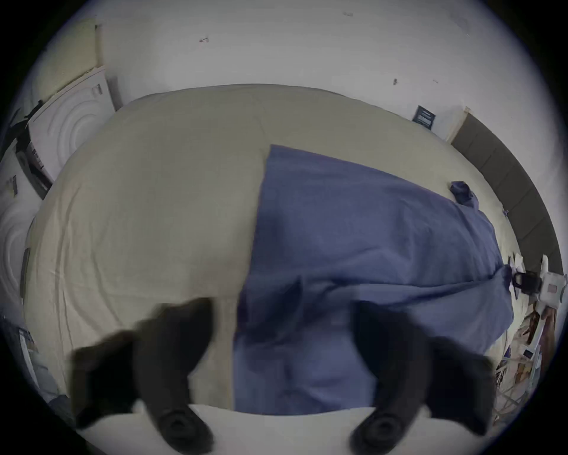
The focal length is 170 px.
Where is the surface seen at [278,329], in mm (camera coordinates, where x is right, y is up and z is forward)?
(-4, -81, 118)

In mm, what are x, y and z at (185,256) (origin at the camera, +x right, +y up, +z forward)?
(-93, -26, 139)

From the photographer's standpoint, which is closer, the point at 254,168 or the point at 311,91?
the point at 254,168

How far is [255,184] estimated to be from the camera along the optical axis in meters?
0.20

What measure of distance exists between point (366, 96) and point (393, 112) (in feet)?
0.67

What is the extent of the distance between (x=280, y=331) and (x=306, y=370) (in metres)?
0.04

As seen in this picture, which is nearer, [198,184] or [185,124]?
[198,184]

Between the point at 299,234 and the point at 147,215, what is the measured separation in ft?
0.58

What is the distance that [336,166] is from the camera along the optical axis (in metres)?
0.23

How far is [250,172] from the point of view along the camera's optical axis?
0.21 meters

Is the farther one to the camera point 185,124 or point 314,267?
point 185,124

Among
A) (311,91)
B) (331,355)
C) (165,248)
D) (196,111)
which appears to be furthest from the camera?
(311,91)

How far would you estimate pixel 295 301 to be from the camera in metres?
0.13

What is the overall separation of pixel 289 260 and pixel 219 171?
0.15 metres

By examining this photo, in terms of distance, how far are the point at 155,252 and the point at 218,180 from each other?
0.369 feet

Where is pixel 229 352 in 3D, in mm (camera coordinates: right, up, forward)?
(-43, -96, 103)

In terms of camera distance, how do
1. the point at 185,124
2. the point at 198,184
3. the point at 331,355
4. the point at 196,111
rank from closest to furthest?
1. the point at 331,355
2. the point at 198,184
3. the point at 185,124
4. the point at 196,111

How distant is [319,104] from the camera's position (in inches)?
17.34

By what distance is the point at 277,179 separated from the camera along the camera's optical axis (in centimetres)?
20.1

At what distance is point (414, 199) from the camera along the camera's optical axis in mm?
218

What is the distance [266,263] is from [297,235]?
1.61 inches

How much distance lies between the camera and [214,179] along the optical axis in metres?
0.19

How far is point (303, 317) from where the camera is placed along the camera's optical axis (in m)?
0.12
